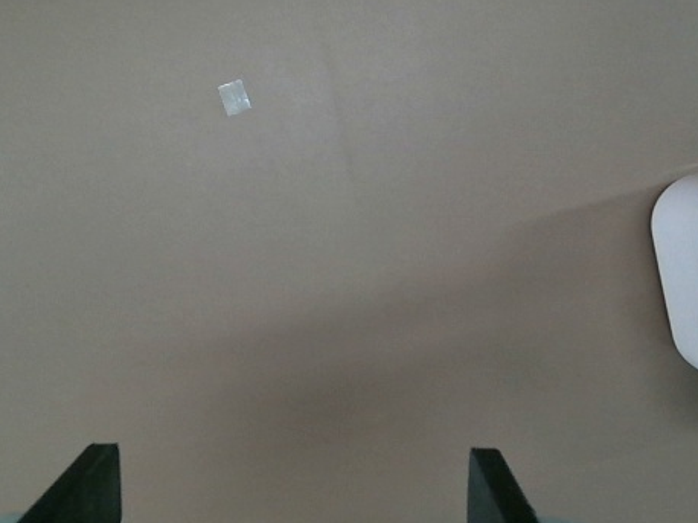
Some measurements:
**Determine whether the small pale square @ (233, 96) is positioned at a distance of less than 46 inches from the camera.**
Yes

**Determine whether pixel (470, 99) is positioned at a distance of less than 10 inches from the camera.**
No

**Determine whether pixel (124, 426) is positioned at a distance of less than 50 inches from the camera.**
Yes

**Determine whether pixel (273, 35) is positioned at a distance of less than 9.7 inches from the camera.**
No

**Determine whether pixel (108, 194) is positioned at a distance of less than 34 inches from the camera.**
Yes

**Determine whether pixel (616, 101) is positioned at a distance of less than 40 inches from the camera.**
Yes

